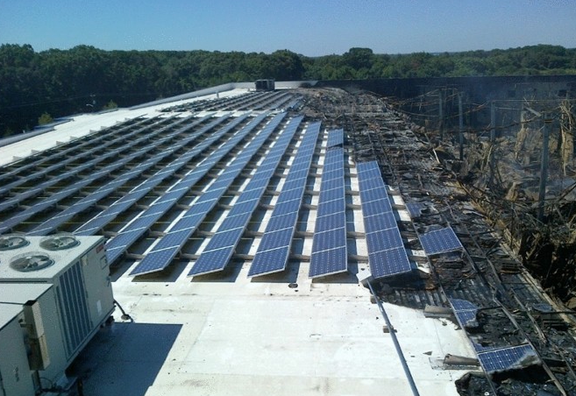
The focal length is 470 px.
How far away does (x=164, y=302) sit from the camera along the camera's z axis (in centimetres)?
1117

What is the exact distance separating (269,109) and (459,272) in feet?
112

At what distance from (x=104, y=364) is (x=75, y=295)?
1.48m

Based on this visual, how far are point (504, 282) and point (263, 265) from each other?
19.1ft

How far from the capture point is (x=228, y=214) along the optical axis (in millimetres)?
16292

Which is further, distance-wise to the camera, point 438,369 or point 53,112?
point 53,112

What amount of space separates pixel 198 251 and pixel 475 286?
757 centimetres

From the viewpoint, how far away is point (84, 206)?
1764 centimetres

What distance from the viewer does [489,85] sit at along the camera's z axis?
2380 inches

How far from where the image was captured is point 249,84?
236 ft

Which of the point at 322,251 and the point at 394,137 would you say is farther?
the point at 394,137

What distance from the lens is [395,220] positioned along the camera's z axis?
14503mm

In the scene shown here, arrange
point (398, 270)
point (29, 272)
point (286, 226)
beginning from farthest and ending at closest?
point (286, 226), point (398, 270), point (29, 272)

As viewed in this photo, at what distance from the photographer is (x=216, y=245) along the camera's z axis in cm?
1339

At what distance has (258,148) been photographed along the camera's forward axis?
1025 inches

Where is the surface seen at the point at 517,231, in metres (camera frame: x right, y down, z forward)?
(7.67, 1.13, 15.70)

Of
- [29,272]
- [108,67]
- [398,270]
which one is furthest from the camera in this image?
[108,67]

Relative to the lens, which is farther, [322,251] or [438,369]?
[322,251]

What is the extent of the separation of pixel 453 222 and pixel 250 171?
10.5m

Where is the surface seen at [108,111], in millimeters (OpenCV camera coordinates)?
(-18070, -8684, 47501)

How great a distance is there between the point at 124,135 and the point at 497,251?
2620cm

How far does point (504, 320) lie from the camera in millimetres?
9461

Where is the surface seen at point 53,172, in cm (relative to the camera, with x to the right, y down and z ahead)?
(-1152, -127, 2318)
